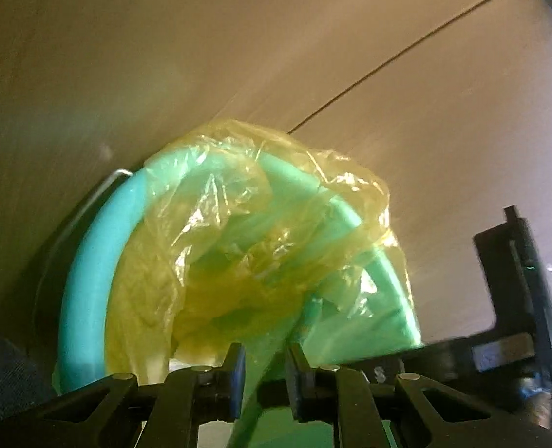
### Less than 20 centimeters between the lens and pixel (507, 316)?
Yes.

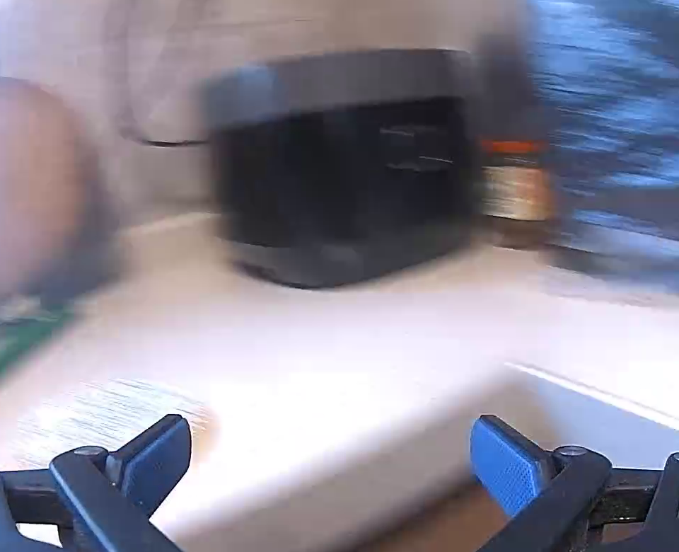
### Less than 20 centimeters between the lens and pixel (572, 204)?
No.

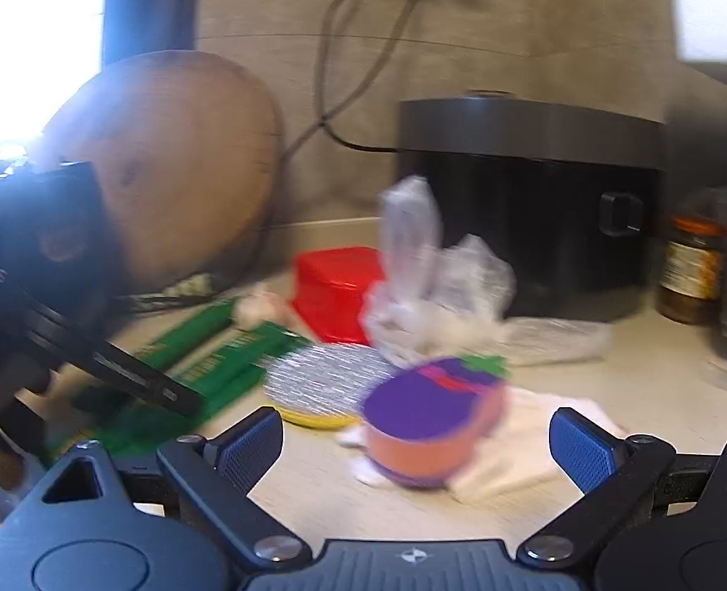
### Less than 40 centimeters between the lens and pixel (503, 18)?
No.

